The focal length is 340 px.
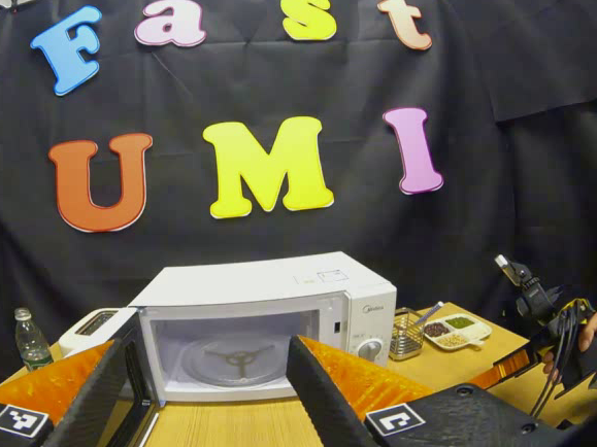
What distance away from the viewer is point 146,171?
0.792 meters

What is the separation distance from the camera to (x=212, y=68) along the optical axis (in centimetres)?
81.9

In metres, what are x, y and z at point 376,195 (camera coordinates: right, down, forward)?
(0.222, -0.085, 0.905)

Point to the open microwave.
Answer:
[259,322]

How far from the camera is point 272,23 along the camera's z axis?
85.0 centimetres

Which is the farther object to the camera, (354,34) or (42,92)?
(354,34)

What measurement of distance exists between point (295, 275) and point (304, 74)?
0.669 meters

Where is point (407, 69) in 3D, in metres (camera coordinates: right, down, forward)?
(0.394, -0.548, 0.940)

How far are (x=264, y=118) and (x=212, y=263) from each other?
0.466 meters

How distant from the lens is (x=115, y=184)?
77.3 cm

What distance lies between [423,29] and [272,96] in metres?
0.692

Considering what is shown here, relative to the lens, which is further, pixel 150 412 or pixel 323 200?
pixel 323 200

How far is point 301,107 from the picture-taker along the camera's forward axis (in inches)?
34.74

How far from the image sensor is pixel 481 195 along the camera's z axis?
0.971 metres

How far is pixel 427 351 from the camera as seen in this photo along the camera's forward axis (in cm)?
63.3

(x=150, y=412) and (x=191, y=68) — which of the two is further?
(x=191, y=68)

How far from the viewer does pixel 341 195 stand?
2.949ft

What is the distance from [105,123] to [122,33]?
1.160ft
